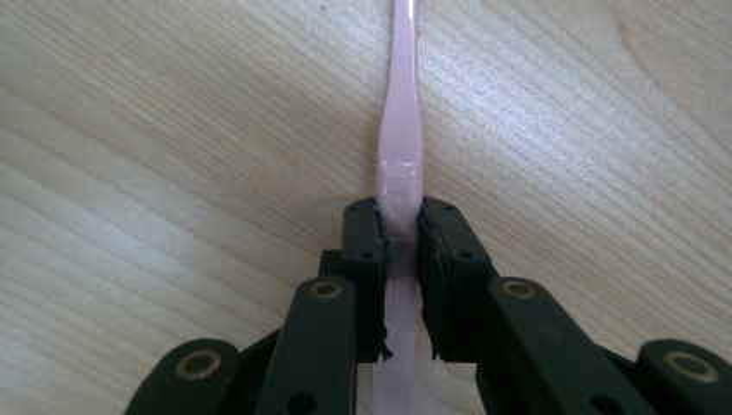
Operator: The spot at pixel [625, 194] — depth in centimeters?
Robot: Relative to the camera, the spot at pixel [625, 194] sits at a depth of 10.9 centimetres.
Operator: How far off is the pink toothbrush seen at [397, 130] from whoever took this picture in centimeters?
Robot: The estimated depth of the pink toothbrush seen at [397, 130] from the camera is 9.2 centimetres.
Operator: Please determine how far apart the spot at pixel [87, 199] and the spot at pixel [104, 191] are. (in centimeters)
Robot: The spot at pixel [87, 199] and the spot at pixel [104, 191] sit about 0.7 centimetres from each other.
